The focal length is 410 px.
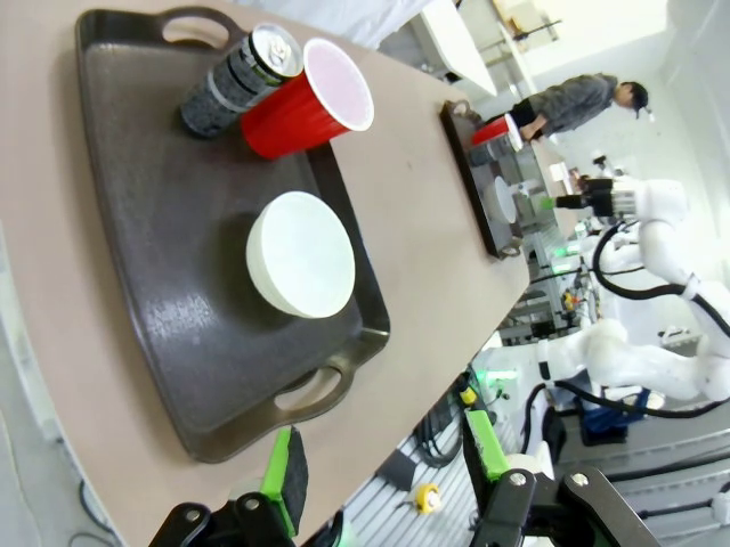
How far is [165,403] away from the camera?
0.894ft

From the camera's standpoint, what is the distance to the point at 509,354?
116.5cm

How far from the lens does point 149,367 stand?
273mm

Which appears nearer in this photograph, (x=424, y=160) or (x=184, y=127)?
(x=184, y=127)

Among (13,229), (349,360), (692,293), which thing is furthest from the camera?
(692,293)

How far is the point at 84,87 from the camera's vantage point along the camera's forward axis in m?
0.251

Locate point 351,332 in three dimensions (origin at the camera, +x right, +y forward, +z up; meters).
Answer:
(-0.005, 0.484, -0.059)

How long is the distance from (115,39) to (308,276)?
28.6cm

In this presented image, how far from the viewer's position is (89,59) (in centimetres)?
26.3

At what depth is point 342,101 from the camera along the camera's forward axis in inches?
13.92

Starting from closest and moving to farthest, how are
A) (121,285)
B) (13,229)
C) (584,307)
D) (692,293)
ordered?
(13,229) < (121,285) < (692,293) < (584,307)

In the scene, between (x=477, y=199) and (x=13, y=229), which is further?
(x=477, y=199)

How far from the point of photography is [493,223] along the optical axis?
3.130ft

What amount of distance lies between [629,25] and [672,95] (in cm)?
89.7

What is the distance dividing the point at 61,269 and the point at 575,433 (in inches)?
165.76

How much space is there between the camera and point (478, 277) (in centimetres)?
89.6

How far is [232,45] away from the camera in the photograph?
41.0 cm

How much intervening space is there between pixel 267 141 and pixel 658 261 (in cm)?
75.2

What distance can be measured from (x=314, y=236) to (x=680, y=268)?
73.7 cm

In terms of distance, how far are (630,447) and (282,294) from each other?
4202 millimetres

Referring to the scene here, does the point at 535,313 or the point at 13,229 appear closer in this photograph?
the point at 13,229

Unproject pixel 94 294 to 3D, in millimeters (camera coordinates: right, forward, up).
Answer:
(-189, 258, -9)

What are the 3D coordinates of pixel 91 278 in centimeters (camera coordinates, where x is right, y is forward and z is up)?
(-19.2, 25.8, 0.3)
